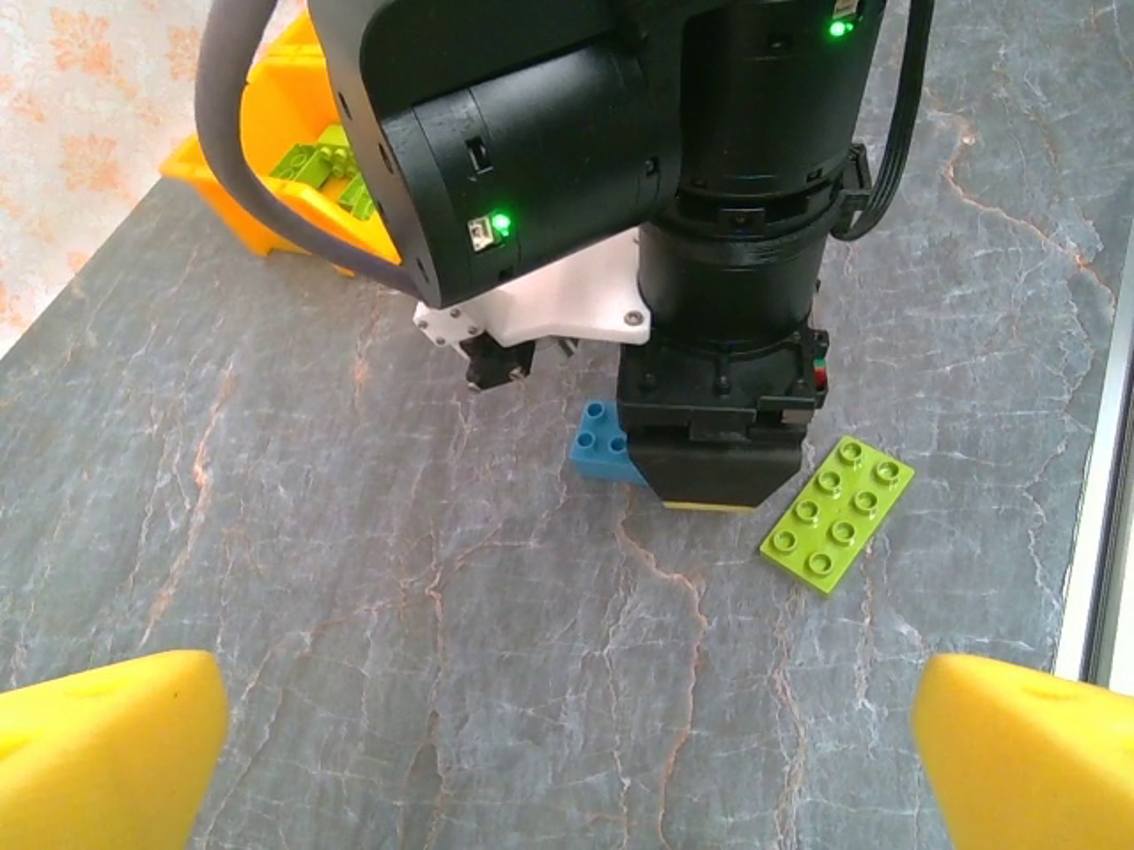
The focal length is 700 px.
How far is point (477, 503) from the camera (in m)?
0.345
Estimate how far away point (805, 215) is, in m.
0.181
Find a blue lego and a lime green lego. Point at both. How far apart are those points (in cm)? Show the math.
Blue lego: pixel (599, 455), depth ≈ 31.0 cm
Lime green lego: pixel (860, 482), depth ≈ 28.3 cm
Difference in the image plane ≈ 10.5 cm
Depth difference = 31.0 - 28.3 = 2.7 cm
Straight-line distance = sqrt(difference in the image plane^2 + depth difference^2) = sqrt(10.5^2 + 2.7^2) = 10.8 cm
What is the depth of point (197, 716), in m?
0.088
